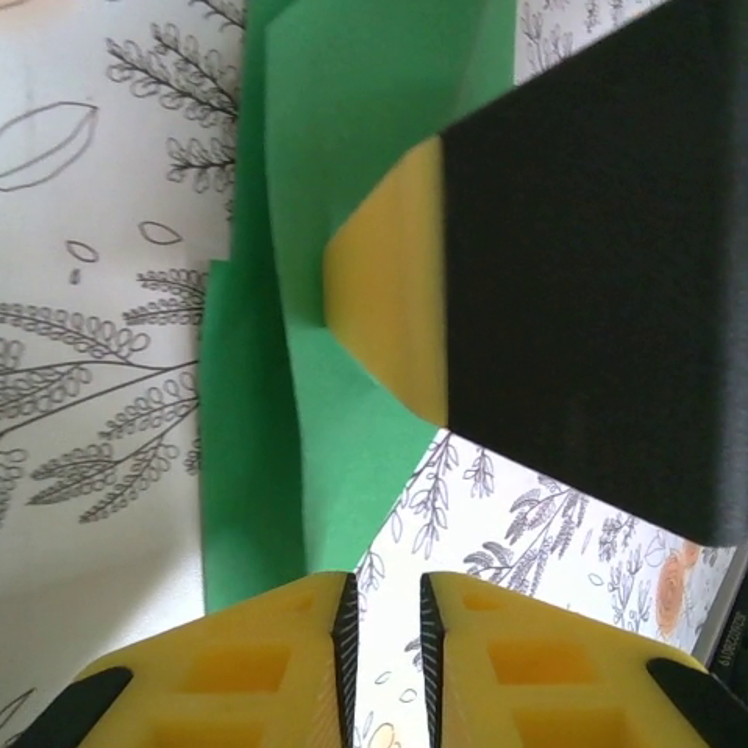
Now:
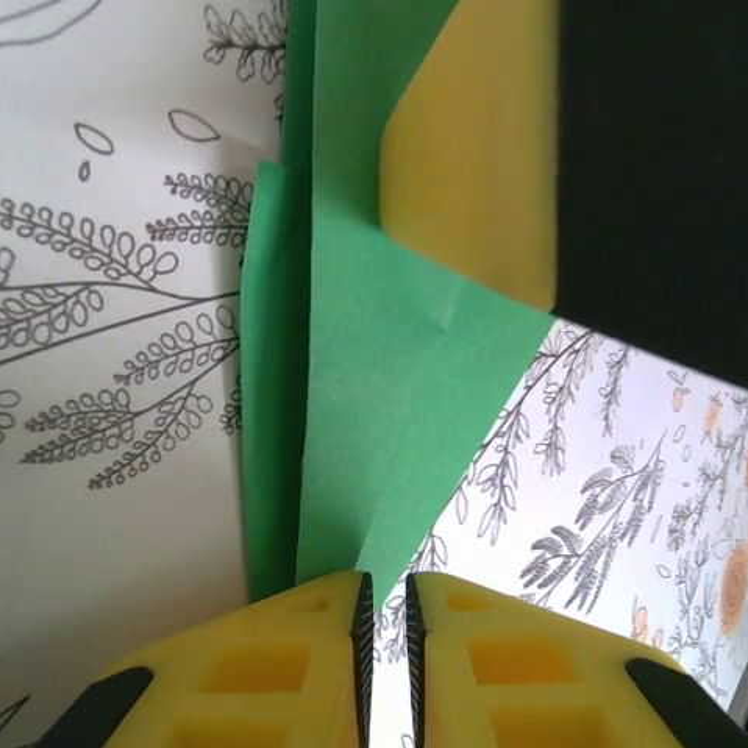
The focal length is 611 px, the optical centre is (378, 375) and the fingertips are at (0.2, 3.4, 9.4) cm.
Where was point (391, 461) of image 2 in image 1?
[332, 490]
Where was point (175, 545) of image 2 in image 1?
[149, 565]
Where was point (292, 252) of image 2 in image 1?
[242, 325]
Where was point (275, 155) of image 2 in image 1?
[226, 247]
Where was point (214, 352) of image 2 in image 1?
[179, 409]
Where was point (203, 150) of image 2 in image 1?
[168, 251]
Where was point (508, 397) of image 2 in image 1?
[436, 432]
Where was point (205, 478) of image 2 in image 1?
[172, 511]
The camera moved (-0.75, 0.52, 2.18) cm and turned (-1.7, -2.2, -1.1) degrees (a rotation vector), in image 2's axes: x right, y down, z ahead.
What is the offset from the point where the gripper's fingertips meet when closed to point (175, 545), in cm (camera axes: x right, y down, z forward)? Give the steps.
Match in image 1: (149, 565)
Lens distortion: small
Without the rotation = (149, 565) rotated by (1.7, 2.2, 1.1) degrees = (174, 539)
Shift in y = 539 - 545 = -6 px, too small to triangulate
Depth by eye ≈ 7.9 cm
Right of the camera = (x - centre x) * depth / focal length = (175 - 378) * 7.9 / 611 = -2.6 cm
Down from the camera = (y - centre y) * depth / focal length = (545 - 375) * 7.9 / 611 = 2.2 cm
Offset = (right, down, depth) - fingertips = (-2.6, 2.2, 7.9) - (0.2, 3.4, 9.4) = (-2.8, -1.2, -1.5) cm
Would the fingertips close on that exact spot? maybe
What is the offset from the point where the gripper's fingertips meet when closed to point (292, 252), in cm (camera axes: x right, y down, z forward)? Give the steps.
Match in image 1: (242, 325)
Lens distortion: small
Without the rotation = (242, 325) rotated by (1.7, 2.2, 1.1) degrees = (267, 305)
Shift in y = 305 - 252 = 53 px
Pixels from centre = 305 - 375 = -70 px
Depth = (focal length * move down - pixels from centre * move ahead) / shift = (611 * 0.52 - (-70) * 2.18) / 53 = (317.72 - (-152.6)) / 53 = 470.32 / 53 = 8.9 cm
Right of the camera = (x - centre x) * depth / focal length = (292 - 378) * 8.9 / 611 = -1.3 cm
Down from the camera = (y - centre y) * depth / focal length = (252 - 375) * 8.9 / 611 = -1.8 cm
Offset = (right, down, depth) - fingertips = (-1.3, -1.8, 8.9) - (0.2, 3.4, 9.4) = (-1.5, -5.2, -0.5) cm
Would the fingertips close on that exact spot? no
